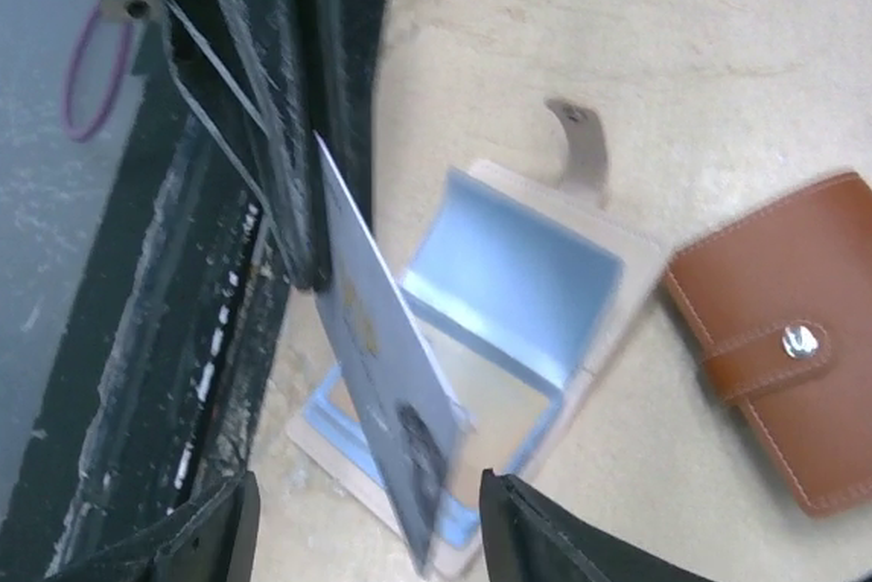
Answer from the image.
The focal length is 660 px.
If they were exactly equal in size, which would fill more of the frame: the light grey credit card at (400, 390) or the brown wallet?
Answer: the light grey credit card
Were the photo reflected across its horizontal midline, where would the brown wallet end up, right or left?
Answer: right
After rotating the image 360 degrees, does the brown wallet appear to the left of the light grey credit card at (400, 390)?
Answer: no
